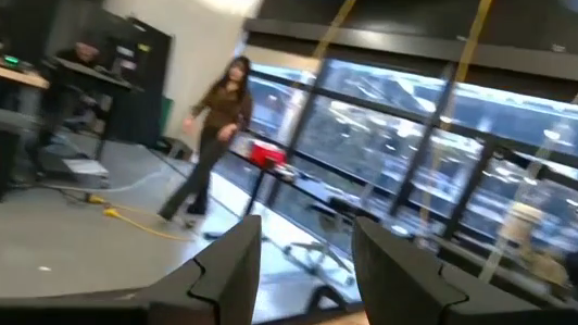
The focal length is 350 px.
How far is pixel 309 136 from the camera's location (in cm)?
446.6

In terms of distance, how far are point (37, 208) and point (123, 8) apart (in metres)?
2.906

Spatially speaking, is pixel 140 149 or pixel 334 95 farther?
pixel 140 149

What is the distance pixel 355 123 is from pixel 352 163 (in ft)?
1.518

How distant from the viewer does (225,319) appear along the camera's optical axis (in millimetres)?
63

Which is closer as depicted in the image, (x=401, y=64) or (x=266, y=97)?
(x=401, y=64)

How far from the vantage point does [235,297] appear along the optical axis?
2.74 inches

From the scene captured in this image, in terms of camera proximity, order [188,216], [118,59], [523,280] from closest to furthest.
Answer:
[523,280]
[118,59]
[188,216]

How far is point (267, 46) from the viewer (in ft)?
16.582

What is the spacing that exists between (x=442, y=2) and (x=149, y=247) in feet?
11.132

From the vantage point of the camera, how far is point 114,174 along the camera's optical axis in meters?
3.566

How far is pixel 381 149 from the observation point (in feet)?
12.570

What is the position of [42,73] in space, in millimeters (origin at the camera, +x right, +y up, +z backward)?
(-1946, 704, -2679)

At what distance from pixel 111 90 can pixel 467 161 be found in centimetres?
323.8

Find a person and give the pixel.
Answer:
(221, 124)

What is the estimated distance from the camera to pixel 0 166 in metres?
2.178

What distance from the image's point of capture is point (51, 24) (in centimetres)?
262.6

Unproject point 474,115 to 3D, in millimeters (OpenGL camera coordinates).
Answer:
(1689, 426, -3292)
